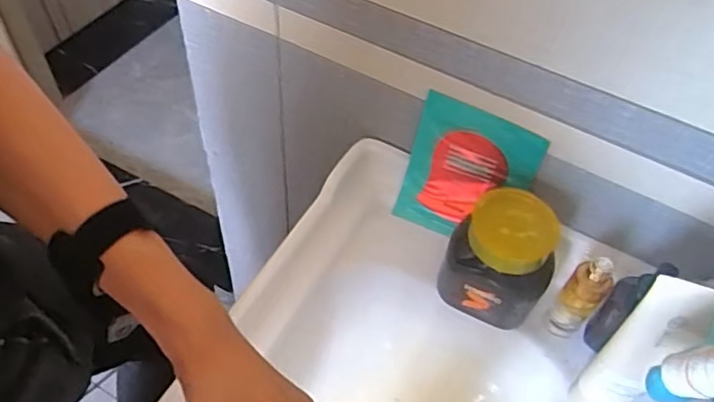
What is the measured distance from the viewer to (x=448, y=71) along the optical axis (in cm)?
65.7

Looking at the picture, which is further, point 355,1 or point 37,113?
point 355,1

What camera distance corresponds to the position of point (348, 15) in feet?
2.216

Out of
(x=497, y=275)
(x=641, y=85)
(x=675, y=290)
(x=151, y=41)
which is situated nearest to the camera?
(x=675, y=290)

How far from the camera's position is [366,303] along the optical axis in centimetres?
73.8

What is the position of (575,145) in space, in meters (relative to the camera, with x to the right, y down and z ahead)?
(0.234, -0.060, 0.636)

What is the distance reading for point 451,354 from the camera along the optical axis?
702 mm

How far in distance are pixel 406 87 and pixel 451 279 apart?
0.755 feet

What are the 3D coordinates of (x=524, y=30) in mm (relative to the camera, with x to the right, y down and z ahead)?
(165, -169, 587)

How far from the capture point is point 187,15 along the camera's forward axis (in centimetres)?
81.0

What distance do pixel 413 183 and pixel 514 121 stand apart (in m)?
0.154

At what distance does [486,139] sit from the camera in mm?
688

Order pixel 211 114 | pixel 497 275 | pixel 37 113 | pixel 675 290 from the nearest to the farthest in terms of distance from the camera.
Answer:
1. pixel 37 113
2. pixel 675 290
3. pixel 497 275
4. pixel 211 114

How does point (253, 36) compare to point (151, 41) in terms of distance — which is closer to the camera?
point (253, 36)

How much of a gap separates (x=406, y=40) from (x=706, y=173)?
13.11 inches

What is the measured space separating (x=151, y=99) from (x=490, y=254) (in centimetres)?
158.6

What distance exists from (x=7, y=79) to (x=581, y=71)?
1.602ft

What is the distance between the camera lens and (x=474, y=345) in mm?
693

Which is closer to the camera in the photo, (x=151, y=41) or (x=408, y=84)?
(x=408, y=84)

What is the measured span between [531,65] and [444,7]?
108mm

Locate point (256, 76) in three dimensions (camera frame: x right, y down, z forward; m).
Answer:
(-0.141, -0.174, 0.831)

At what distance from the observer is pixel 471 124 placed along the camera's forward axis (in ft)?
2.254

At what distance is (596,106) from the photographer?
594 mm
